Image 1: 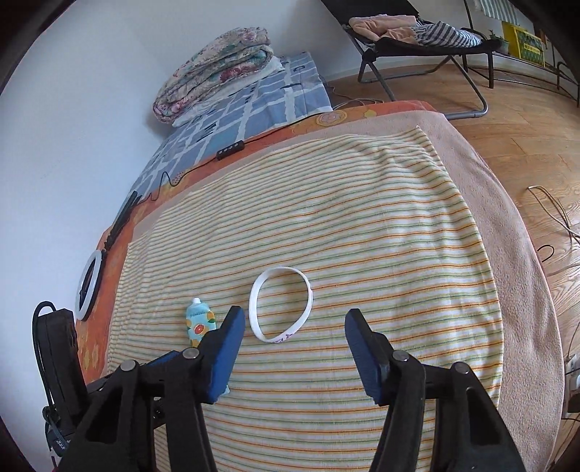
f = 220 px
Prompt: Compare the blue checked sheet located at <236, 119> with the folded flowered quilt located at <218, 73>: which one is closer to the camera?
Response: the blue checked sheet

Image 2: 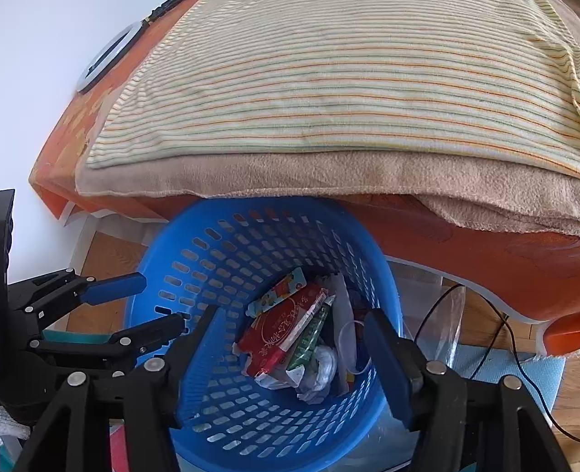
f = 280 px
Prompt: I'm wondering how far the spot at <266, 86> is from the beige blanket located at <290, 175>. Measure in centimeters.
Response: 8.9 centimetres

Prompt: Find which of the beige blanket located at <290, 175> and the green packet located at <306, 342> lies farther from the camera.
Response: the green packet

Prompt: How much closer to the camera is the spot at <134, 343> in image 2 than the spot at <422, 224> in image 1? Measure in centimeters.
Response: 4.7 centimetres

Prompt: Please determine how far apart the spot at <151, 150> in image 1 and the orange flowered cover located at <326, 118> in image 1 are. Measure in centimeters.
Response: 116.7 centimetres

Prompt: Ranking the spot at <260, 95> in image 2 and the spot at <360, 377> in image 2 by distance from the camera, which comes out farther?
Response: the spot at <360, 377> in image 2

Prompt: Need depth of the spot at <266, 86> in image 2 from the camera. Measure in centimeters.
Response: 19.5 centimetres

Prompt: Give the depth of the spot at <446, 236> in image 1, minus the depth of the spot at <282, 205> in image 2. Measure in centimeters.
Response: -7.8 centimetres

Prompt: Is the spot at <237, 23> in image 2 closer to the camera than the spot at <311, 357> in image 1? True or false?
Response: false

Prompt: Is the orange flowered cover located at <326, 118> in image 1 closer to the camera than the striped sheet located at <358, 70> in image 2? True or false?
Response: false

